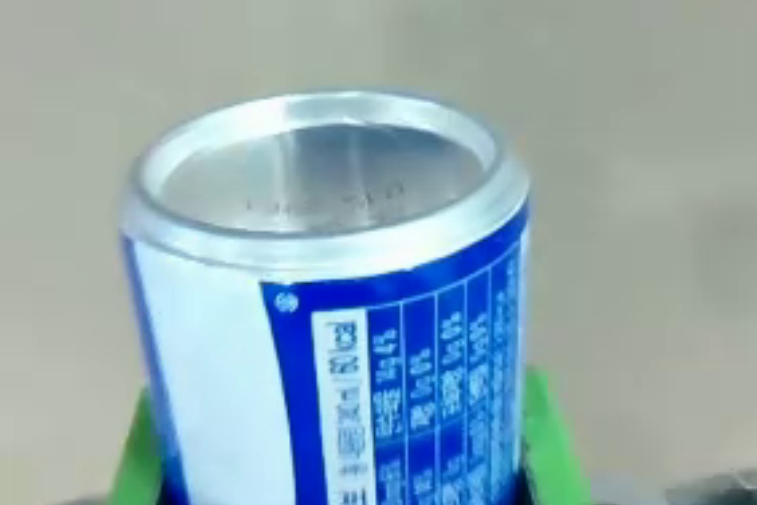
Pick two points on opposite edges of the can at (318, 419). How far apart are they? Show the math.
Actual size ≈ 4.3 cm
Edge pixels: (157, 419), (519, 419)
Apparent size = 519 − 157 = 362 px
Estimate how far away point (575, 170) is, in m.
0.36
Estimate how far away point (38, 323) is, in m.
0.40
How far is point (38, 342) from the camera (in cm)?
40.5
